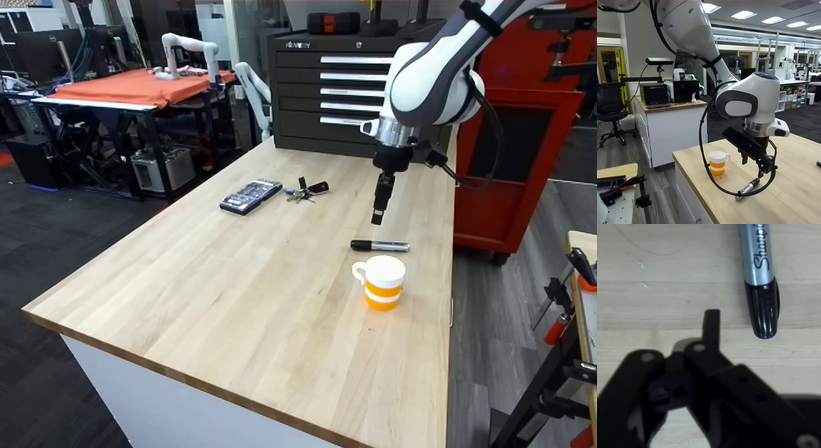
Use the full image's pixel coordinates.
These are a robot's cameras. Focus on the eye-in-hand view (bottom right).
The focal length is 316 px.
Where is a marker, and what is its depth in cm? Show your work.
Position in the image: (754, 228)
Opposite edges: (740, 245), (769, 242)
Apparent size = sqrt((769 - 740)^2 + (245 - 242)^2) = 29 px
Real size: about 2.0 cm
Distance = focal length * real size / apparent size = 316 * 2.0 / 29 = 21.8 cm
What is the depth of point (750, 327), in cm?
26.6
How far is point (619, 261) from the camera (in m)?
0.223
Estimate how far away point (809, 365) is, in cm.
29.6
